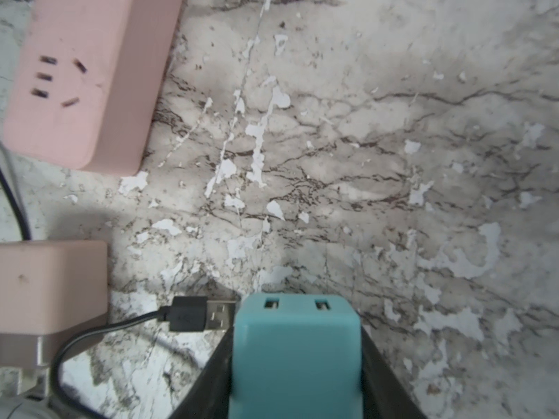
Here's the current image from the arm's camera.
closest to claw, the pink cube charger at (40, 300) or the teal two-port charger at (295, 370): the teal two-port charger
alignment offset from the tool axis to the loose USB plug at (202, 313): left 3.7 centimeters, up 0.6 centimeters
